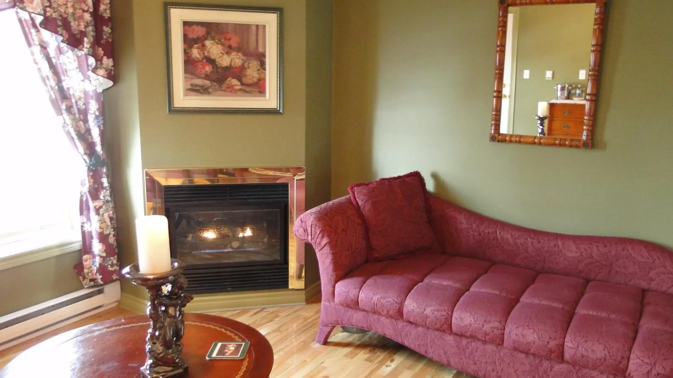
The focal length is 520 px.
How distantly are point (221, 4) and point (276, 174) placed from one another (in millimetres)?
1036

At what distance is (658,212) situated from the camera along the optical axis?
261cm

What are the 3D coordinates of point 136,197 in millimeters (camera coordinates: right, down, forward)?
(-1191, 49, 3090)

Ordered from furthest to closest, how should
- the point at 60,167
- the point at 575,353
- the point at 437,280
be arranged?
the point at 60,167
the point at 437,280
the point at 575,353

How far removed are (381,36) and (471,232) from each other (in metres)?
1.37

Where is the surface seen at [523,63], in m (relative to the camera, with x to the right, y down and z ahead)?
(1.04, -0.70, 2.88)

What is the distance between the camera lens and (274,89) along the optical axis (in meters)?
3.12

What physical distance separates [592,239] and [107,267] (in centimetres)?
277

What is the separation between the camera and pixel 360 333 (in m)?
2.89

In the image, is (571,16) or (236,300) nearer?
(571,16)

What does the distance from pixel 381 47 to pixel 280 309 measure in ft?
5.91

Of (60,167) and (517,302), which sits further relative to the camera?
(60,167)

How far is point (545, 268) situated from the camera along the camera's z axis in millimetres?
2803

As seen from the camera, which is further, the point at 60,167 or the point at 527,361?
the point at 60,167

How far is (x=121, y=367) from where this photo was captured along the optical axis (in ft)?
5.37

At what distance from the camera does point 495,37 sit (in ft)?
9.67

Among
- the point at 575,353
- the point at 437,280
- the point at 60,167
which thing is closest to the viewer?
the point at 575,353

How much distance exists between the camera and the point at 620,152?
268cm

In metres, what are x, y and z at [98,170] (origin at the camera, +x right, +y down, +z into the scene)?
(-1.40, -0.11, 3.06)

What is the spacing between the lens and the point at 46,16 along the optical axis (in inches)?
104

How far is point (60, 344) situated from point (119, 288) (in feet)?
5.29

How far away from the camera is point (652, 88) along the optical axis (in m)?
2.57

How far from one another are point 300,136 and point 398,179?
2.16ft
